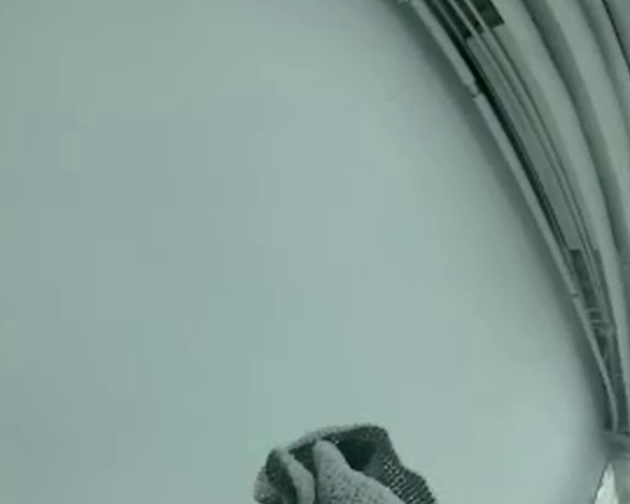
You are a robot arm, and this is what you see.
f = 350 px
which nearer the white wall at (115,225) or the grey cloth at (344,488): the grey cloth
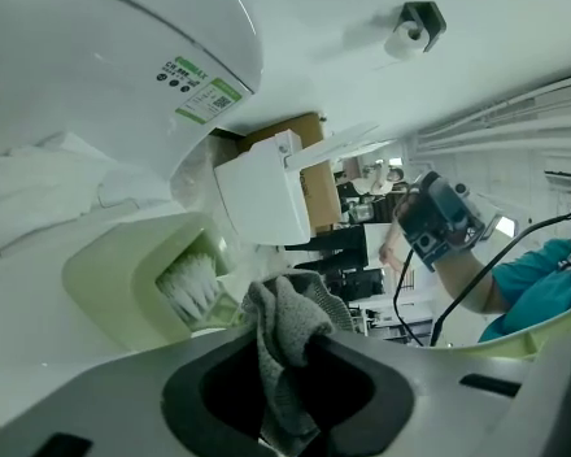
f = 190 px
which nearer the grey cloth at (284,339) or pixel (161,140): the grey cloth at (284,339)
